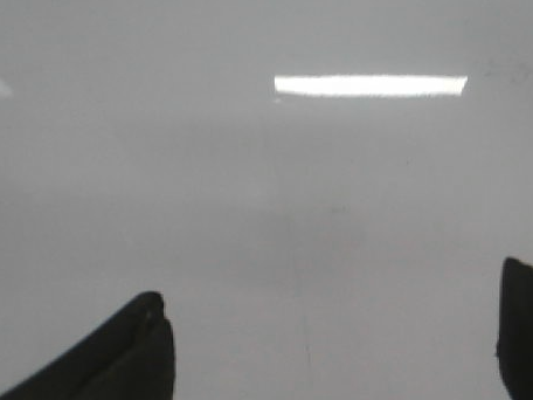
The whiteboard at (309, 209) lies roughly 26cm from the fingertips.
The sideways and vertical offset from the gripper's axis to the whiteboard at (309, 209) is 2cm to the left and 8cm down.
